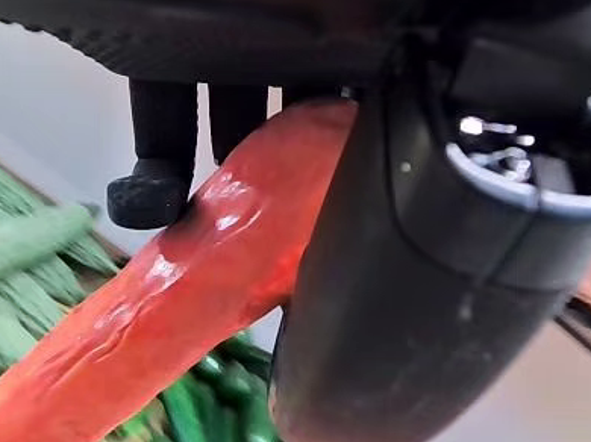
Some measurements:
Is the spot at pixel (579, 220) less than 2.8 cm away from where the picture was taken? No.
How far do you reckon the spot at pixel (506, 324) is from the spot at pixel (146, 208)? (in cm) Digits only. 8.6
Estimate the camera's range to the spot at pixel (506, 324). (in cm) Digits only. 6.5
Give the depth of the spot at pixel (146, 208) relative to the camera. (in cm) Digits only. 11.7
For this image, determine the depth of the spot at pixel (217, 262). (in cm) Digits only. 10.7
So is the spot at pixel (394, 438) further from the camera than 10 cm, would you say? No.
